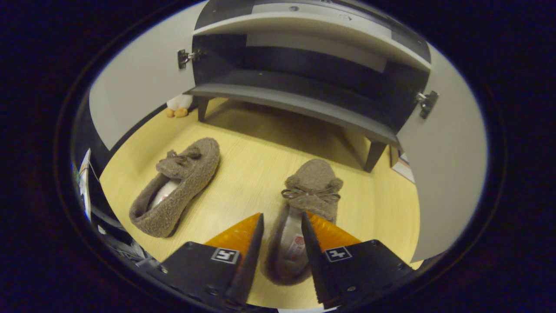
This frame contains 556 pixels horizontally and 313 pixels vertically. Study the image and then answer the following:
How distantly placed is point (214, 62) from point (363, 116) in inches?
15.46

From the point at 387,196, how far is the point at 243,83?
0.426m

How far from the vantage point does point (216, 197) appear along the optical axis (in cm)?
20.2

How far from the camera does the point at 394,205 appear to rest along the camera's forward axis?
0.699ft

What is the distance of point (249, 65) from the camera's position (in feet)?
1.181

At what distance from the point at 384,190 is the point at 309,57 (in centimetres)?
44.7

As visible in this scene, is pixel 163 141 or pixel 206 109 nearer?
pixel 163 141

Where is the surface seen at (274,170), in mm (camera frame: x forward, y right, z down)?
(250, -10, 22)

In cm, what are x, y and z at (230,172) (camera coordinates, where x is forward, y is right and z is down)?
(23.6, -8.8, 2.6)

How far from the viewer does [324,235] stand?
9.5 centimetres

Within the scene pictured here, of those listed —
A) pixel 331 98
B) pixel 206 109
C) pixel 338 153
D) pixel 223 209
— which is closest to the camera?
pixel 223 209

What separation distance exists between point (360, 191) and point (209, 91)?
37.7cm

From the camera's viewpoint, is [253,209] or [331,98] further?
[331,98]

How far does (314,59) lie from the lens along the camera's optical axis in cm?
29.7

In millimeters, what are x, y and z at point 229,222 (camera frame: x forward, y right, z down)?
(179, -75, 105)

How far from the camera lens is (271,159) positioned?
10.48 inches

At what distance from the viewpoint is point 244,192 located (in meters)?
0.215

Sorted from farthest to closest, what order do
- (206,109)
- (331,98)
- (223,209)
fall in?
(206,109) → (331,98) → (223,209)

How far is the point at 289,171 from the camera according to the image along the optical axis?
0.253 meters

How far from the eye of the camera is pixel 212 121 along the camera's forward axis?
0.333 metres

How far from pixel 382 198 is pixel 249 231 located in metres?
0.273

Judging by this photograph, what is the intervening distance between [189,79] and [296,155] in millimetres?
316
